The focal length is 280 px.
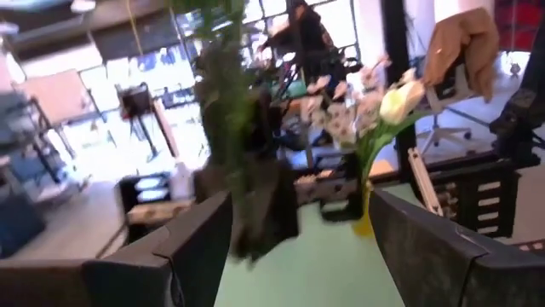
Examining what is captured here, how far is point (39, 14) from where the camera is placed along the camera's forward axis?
13.043ft

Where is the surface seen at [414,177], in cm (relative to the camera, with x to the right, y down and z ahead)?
(31.0, 4.8, 61.2)

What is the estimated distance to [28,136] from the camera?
3.393 m

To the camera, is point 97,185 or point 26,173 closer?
point 26,173

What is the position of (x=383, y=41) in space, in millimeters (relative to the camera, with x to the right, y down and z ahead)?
(205, -217, 519)

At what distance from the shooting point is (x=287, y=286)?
48.5 centimetres

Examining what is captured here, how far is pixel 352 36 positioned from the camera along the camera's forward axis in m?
3.661

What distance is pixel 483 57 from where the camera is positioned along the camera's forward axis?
6.607 ft

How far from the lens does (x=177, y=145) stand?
3957mm

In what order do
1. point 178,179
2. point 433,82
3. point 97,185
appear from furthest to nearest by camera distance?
1. point 97,185
2. point 433,82
3. point 178,179

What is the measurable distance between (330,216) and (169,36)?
15.126 feet

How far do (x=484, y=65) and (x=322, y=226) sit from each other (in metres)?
2.242

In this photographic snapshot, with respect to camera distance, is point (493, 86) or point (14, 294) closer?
point (14, 294)

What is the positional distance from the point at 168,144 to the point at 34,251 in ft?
6.019

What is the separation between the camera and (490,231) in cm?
66.1

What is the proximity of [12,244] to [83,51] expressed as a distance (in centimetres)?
290.5

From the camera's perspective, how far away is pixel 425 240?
0.072 m

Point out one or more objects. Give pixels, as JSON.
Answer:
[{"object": "yellow holder", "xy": [367, 223]}]
